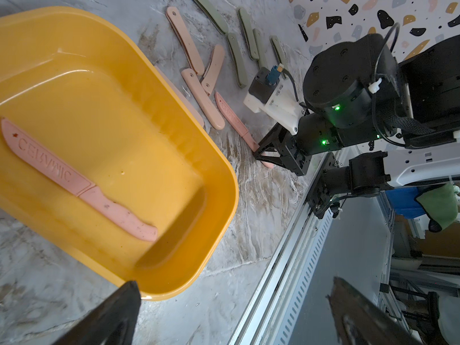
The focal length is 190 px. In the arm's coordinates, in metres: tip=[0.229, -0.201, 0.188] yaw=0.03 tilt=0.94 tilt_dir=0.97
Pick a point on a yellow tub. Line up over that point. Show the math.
Yellow tub: pixel (55, 71)
Spot straight below the gripper: (143, 255)
Gap right in the picture ≈ -0.104 m
Gap up in the picture ≈ 0.171 m
Picture right, in the arm's axes = (cos(yaw), sin(yaw)) = (cos(0.03), sin(0.03)) = (1.000, 0.030)
Picture up, in the arm's axes = (-sin(yaw), cos(yaw)) = (-0.030, 1.000)
Move = gap right · picture right + gap up · picture up = -0.104 · (1.000, 0.030) + 0.171 · (-0.030, 1.000) = (-0.109, 0.168) m
Target = tip + move = (0.229, -0.201) + (-0.109, 0.168) = (0.120, -0.033) m
Distance to move = √((-0.109)² + 0.168²) = 0.200 m
Lined up before the move (within 0.02 m)? 0.200 ≥ 0.02, so no
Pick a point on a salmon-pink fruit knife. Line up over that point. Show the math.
Salmon-pink fruit knife: pixel (24, 146)
Spot straight below the gripper: (143, 255)
Gap right in the picture ≈ -0.112 m
Gap up in the picture ≈ 0.095 m
Picture right, in the arm's axes = (cos(yaw), sin(yaw)) = (cos(0.03), sin(0.03)) = (1.000, 0.030)
Picture up, in the arm's axes = (-sin(yaw), cos(yaw)) = (-0.030, 1.000)
Move = gap right · picture right + gap up · picture up = -0.112 · (1.000, 0.030) + 0.095 · (-0.030, 1.000) = (-0.115, 0.092) m
Target = tip + move = (0.229, -0.201) + (-0.115, 0.092) = (0.114, -0.109) m
Distance to move = √((-0.115)² + 0.092²) = 0.147 m
Lined up before the move (within 0.02 m)? 0.147 ≥ 0.02, so no
